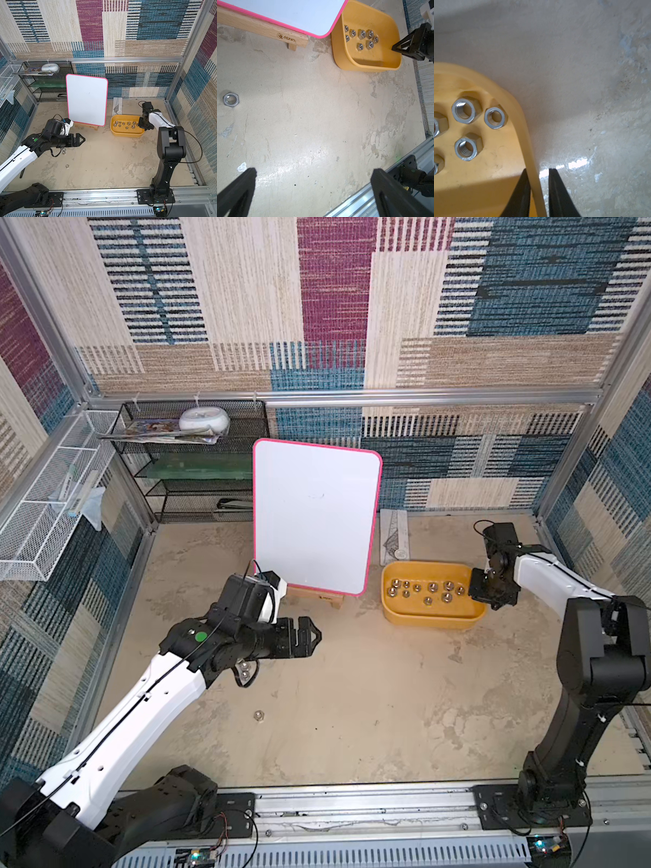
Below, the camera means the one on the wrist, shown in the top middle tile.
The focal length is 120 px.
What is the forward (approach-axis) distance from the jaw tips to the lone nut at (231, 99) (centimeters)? 14.4 cm.
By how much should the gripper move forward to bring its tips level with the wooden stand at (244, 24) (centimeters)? 16.9 cm.
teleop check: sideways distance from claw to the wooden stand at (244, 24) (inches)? Left: 4.5 in.
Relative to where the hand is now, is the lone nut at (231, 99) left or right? Left.
